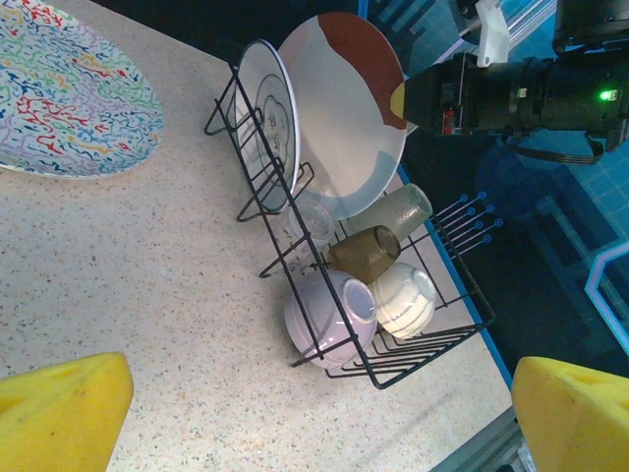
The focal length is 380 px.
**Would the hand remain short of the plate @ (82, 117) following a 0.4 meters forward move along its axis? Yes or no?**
no

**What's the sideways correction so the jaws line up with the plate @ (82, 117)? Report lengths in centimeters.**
left by 25.3

